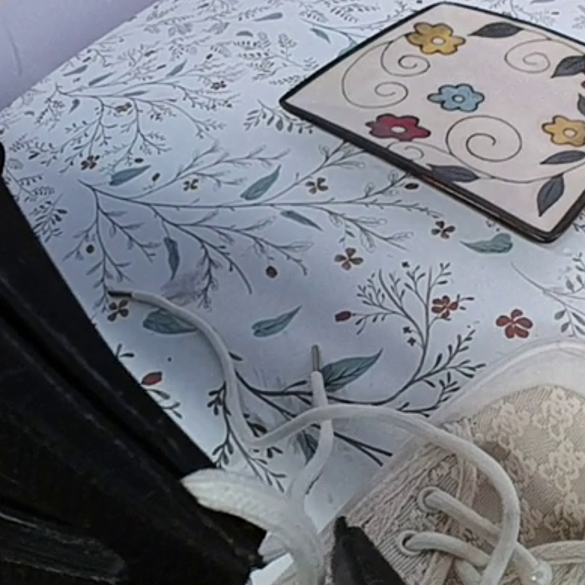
Relative to the gripper, how far over to the left or right is the square floral plate at [498, 109]?

17.2 cm to the right

In its own camera frame, must the tool tip rise or drop to point straight at the square floral plate at [498, 109]?

up

Would the gripper still be short of the square floral plate at [498, 109] after advancing 20 cm in the direction it points? (yes/no)

yes

